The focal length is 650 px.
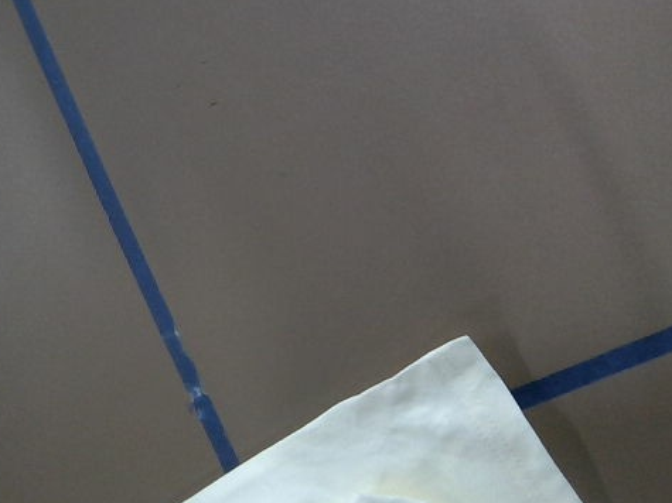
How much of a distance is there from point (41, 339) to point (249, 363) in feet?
0.399

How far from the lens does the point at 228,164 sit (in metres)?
0.321

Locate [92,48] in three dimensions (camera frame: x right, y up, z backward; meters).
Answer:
(-0.127, 0.106, -0.338)

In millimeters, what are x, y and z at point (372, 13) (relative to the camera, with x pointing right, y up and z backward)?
(17, 110, -296)

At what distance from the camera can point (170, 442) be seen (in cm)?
33.7

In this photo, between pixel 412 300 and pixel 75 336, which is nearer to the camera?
pixel 412 300

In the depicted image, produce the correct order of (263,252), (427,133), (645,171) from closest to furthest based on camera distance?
(645,171) < (427,133) < (263,252)

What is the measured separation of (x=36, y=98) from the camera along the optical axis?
34.9 cm

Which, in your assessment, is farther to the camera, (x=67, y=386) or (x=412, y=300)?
(x=67, y=386)

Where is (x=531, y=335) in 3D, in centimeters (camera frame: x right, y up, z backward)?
(8.5, -3.6, -28.5)

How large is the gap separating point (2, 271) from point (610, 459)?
0.320m

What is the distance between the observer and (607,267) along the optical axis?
0.903 feet

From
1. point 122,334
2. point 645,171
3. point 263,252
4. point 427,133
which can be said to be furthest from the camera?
point 122,334

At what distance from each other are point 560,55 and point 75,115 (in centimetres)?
24.4

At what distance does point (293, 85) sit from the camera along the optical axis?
309 millimetres

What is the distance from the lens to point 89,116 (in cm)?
34.1

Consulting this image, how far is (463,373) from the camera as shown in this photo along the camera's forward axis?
29.0cm

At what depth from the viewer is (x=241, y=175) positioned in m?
0.319

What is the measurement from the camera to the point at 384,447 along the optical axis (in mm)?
301

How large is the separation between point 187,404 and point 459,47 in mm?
217

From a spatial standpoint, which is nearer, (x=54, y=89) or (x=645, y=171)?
(x=645, y=171)

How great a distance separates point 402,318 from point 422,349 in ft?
0.054

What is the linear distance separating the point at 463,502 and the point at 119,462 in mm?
177
